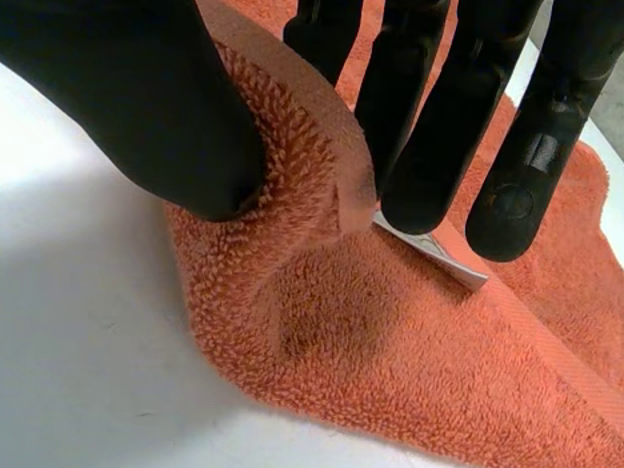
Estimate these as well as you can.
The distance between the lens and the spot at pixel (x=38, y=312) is 13.0 centimetres.
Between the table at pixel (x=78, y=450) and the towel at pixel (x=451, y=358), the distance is 13.2 centimetres.
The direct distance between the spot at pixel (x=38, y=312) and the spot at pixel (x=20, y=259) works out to 1.5 centimetres.
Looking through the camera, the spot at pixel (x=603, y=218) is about 42.2 centimetres away.
